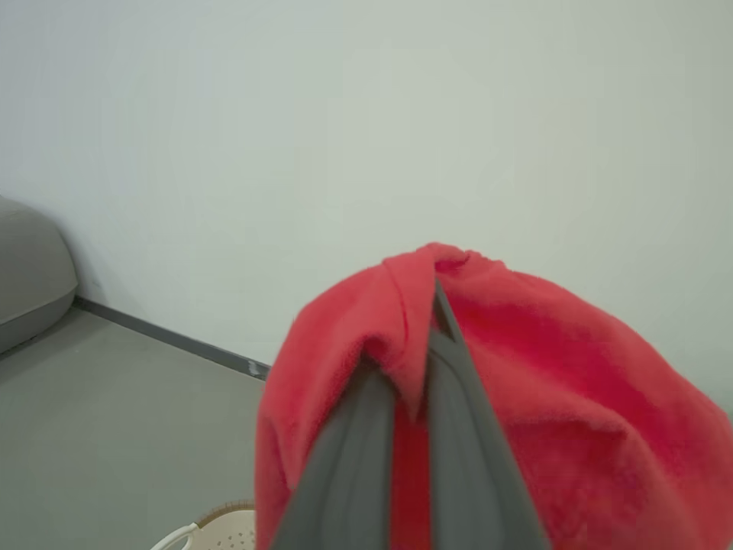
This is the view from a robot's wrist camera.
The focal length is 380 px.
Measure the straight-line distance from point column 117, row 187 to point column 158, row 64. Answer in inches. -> 10.8 inches
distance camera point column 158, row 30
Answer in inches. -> 24.1 inches
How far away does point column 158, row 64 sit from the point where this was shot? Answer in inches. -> 25.2 inches
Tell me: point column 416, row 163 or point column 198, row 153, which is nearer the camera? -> Point column 416, row 163
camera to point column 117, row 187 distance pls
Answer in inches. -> 31.1 inches
